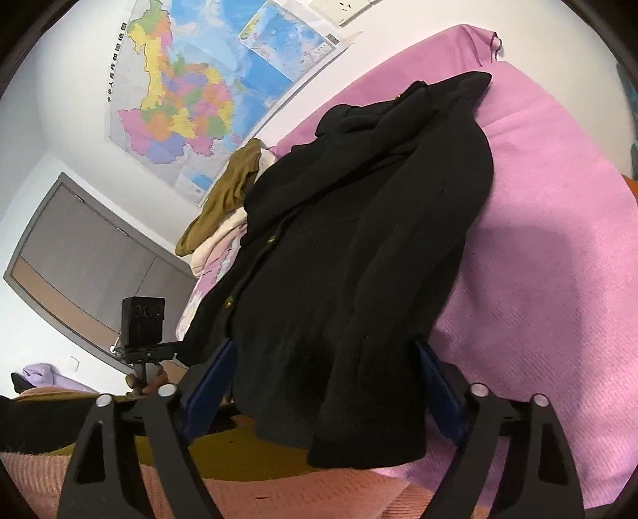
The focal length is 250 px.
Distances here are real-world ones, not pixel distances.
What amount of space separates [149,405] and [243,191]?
540mm

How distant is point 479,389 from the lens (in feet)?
0.21

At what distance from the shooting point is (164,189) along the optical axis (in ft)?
3.13

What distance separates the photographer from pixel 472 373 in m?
0.09

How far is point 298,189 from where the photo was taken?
0.28 metres

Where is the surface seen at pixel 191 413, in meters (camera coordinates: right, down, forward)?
(-0.041, 0.045, 0.062)

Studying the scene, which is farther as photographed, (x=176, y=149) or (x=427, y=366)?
(x=176, y=149)

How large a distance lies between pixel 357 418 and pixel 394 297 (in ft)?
0.19

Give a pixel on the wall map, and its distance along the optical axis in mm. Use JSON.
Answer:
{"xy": [191, 92], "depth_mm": 489}

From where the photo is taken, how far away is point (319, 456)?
0.08 metres

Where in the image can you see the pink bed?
(558, 260)

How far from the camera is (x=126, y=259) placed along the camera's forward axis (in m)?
1.27

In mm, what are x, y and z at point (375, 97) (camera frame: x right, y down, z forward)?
(114, -366, 404)

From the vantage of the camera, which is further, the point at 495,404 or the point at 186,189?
the point at 186,189

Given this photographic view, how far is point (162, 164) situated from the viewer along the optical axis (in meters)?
0.80

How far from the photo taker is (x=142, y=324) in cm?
28.8

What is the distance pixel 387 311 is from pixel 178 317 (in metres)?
1.76

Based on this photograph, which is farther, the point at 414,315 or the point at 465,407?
the point at 414,315

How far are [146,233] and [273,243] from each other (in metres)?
1.62
